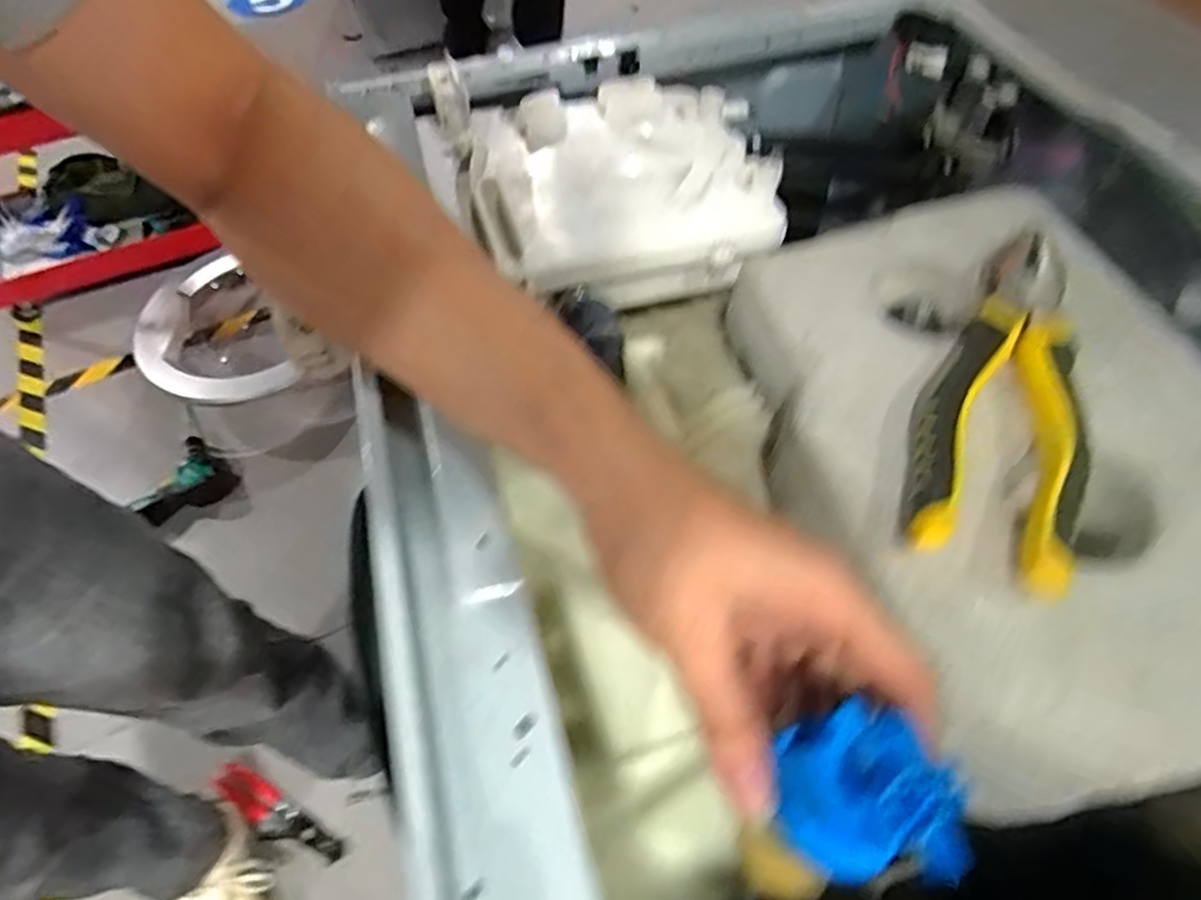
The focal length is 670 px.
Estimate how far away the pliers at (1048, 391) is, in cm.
27.9
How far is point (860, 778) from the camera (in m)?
0.172
